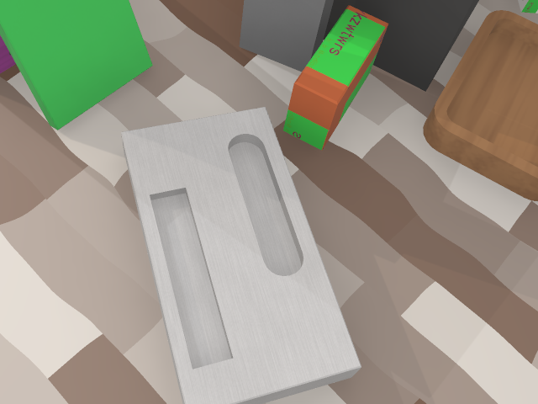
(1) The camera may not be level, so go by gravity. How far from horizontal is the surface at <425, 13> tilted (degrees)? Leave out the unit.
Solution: 90
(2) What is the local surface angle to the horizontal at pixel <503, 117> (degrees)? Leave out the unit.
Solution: 0
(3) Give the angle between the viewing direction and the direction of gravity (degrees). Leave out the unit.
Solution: 30
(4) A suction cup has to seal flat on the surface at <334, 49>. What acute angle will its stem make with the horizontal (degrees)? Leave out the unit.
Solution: 90
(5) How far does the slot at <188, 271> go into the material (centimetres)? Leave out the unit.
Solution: 0.5
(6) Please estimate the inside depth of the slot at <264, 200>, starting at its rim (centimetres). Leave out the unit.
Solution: 0.6
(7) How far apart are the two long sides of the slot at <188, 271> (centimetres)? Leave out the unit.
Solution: 1.5
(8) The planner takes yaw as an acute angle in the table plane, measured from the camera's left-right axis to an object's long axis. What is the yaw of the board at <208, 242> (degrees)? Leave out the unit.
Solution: 73
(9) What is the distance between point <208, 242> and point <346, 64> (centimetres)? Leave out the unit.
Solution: 9.9
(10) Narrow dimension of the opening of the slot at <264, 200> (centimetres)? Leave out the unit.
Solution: 1.6
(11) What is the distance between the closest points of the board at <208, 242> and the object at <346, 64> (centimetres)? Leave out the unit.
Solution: 0.9
